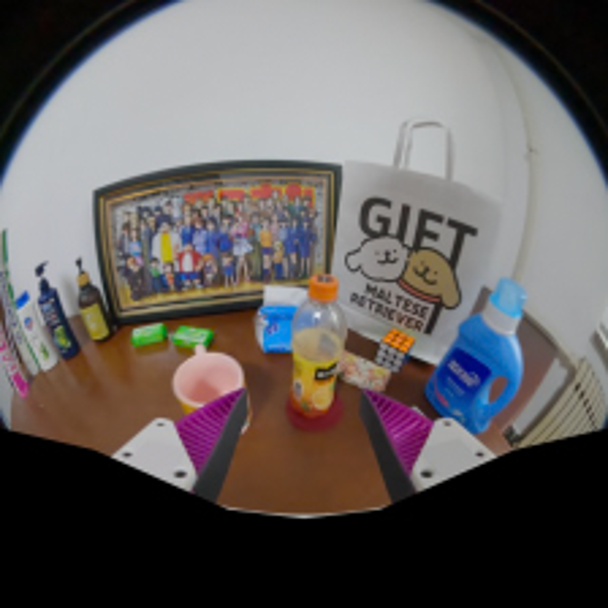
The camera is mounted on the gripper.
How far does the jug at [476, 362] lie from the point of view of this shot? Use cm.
26.0 cm
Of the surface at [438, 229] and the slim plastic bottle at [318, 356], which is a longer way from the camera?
The surface at [438, 229]
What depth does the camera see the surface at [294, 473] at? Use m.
0.248 m
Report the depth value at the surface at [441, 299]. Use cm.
37.2 cm
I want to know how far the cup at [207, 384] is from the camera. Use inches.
12.3 in
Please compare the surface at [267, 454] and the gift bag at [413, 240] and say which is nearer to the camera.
The surface at [267, 454]
